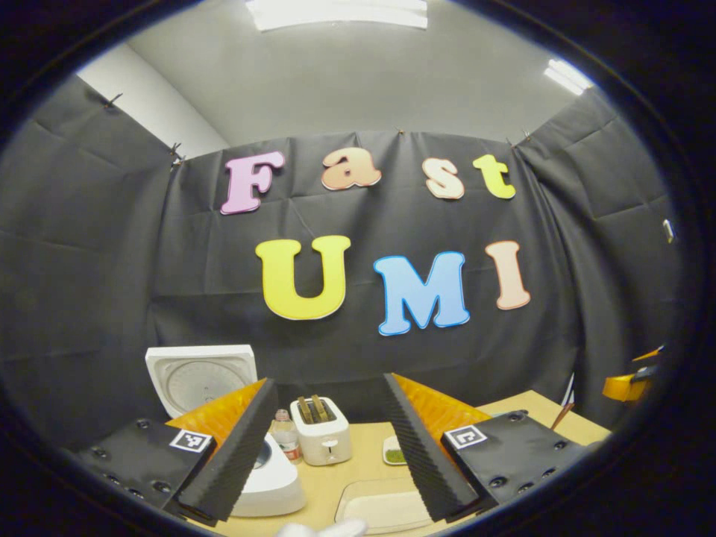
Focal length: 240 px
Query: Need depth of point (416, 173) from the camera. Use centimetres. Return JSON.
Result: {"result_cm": 98.7}
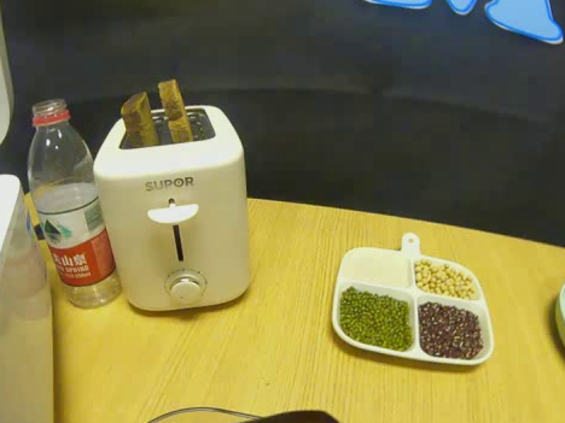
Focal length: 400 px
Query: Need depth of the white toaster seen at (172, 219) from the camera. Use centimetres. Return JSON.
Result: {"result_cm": 27.1}
